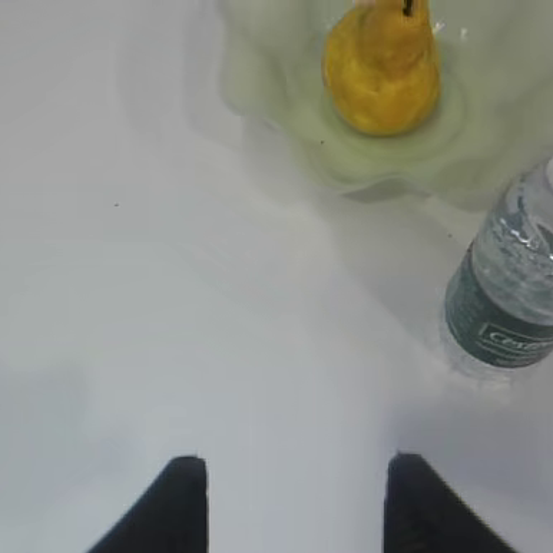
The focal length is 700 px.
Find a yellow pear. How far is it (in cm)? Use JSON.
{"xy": [380, 63], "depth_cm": 38.3}
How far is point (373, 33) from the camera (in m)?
0.38
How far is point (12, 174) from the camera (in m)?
0.43
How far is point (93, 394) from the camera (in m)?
0.37
